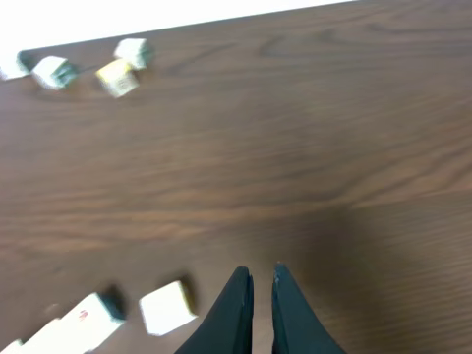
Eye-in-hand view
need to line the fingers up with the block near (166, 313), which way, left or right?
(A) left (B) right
A
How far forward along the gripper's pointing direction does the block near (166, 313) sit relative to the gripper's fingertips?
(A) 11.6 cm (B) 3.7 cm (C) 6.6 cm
A
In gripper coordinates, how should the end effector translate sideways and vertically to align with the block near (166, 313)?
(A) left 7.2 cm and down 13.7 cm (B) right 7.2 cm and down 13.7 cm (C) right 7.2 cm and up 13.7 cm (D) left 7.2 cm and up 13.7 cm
A
